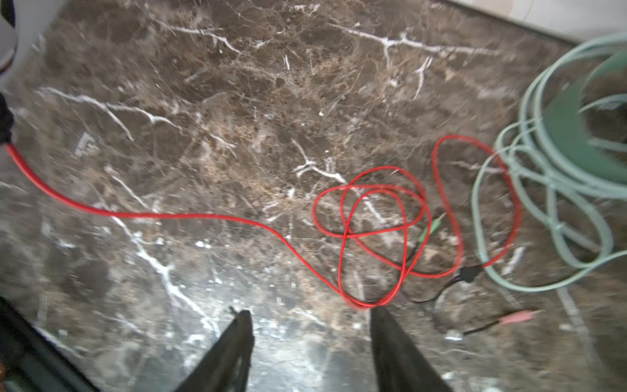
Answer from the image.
depth at the pink plug at (515, 317) - 256 millimeters
viewer distance to the small green plug at (434, 224) - 284 millimeters
further back: the black splitter at (469, 271) or the point at (278, 155) - The point at (278, 155)
